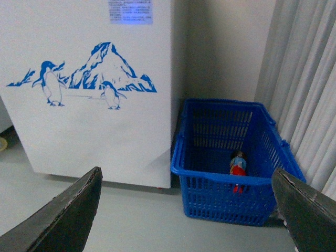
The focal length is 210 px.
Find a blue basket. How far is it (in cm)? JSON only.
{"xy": [231, 210], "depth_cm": 64.1}
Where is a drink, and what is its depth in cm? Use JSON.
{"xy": [238, 167], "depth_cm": 78.7}
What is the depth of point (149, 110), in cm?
58.7
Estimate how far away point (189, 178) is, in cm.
61.3
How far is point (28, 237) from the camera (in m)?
0.061
